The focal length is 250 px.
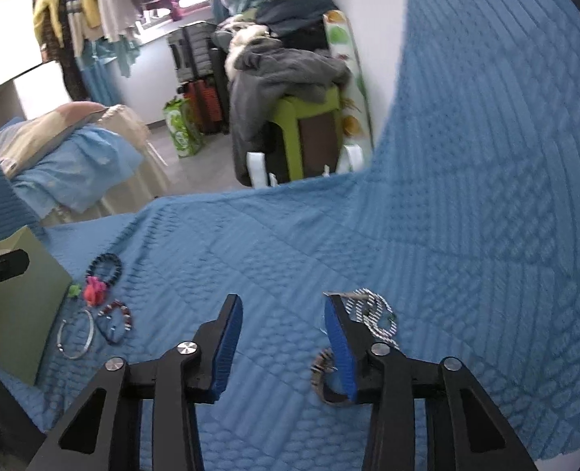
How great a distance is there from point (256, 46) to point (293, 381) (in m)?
0.810

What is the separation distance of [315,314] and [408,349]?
8.7 centimetres

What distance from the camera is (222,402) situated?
0.511 ft

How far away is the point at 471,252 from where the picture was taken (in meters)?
0.135

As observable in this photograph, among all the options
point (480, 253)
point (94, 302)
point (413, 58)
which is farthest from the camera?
point (94, 302)

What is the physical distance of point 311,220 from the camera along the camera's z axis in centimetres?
28.9

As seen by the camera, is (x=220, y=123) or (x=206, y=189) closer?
(x=206, y=189)

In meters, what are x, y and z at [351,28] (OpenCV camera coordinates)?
(0.228, -0.731, 0.635)

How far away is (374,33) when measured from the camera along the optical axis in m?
0.455

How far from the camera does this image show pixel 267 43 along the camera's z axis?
2.016 ft

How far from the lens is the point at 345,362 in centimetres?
7.7

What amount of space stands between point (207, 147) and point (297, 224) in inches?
54.20

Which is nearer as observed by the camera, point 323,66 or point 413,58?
point 413,58

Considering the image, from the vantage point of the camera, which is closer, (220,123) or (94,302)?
(94,302)

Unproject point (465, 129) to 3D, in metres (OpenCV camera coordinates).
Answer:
(0.124, -0.074, 0.132)

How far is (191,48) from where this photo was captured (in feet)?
3.670

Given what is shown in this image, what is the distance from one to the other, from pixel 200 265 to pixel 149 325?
85mm

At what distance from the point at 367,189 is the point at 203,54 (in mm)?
1506

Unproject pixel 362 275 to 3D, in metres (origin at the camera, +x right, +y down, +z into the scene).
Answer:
(0.071, 0.038, 0.233)

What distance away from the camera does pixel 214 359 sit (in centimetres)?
7.0

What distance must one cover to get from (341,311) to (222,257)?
0.613 feet

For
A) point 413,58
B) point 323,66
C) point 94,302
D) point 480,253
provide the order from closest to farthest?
point 480,253, point 413,58, point 94,302, point 323,66

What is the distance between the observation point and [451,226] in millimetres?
159
